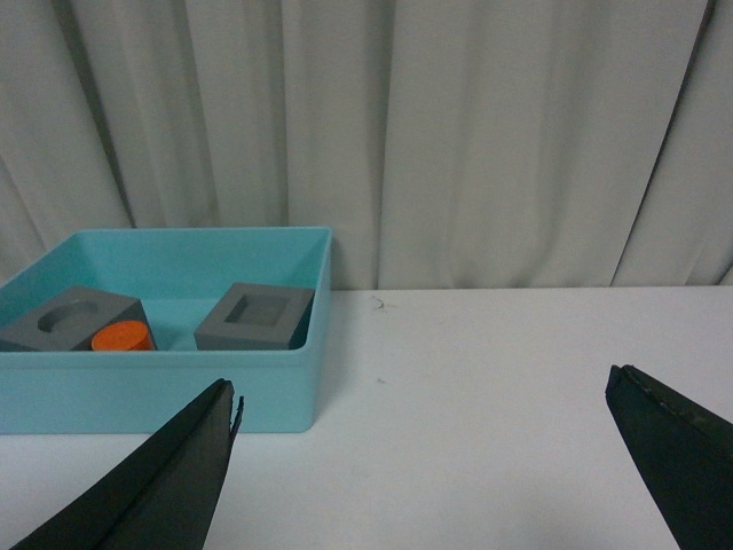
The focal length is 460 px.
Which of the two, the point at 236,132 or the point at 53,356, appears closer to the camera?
the point at 53,356

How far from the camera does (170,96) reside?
479 mm

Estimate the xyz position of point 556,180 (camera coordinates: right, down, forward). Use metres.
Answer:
(0.223, -0.118, 0.537)

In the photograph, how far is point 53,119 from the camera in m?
0.488

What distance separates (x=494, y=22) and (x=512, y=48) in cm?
3.3

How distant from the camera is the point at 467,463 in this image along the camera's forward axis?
0.386 metres

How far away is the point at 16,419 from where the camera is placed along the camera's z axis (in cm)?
40.1

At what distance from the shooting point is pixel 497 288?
2.055 feet

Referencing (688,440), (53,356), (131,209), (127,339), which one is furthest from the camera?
(131,209)

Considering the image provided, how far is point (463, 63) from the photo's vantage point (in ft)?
1.486

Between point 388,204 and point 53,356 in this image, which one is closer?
point 53,356

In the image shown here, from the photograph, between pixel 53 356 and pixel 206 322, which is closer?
pixel 53 356

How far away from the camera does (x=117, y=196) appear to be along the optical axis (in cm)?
54.9

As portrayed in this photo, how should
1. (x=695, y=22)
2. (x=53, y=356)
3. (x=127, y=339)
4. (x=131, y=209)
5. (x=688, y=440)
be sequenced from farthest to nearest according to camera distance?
(x=131, y=209) → (x=695, y=22) → (x=127, y=339) → (x=53, y=356) → (x=688, y=440)

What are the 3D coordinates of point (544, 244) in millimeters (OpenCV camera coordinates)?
(229, -46, 588)

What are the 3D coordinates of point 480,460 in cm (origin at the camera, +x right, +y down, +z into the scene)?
(9.7, 15.4, 39.0)

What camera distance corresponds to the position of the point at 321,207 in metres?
0.546

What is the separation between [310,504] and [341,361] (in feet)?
0.549

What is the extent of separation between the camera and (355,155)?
0.513m

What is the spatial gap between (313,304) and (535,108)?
32.3 cm

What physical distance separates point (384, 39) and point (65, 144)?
367 mm

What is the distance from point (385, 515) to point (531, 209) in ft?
1.280

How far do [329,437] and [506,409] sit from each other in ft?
0.563
